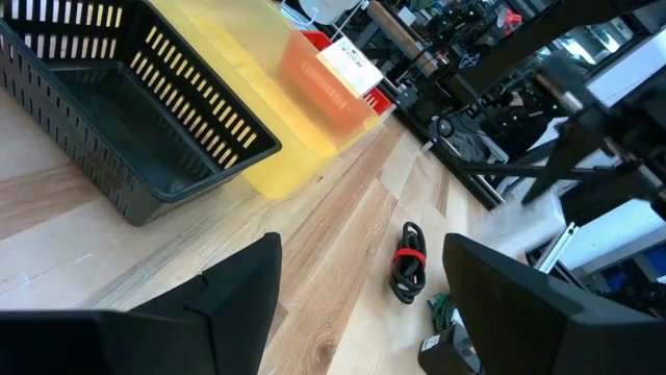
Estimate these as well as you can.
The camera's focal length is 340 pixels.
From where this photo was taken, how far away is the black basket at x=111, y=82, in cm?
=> 25.7
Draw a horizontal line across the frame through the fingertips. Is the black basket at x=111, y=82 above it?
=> yes
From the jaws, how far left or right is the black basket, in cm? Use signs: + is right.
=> -18.4
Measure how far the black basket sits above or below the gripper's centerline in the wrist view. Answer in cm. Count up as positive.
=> 4.6
